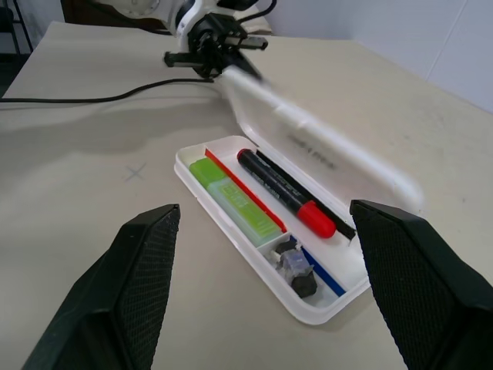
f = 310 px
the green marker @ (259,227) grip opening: 0.024 metres
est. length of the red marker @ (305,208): 0.122 metres
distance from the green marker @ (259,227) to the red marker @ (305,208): 0.049 metres
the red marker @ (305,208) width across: 0.018 metres
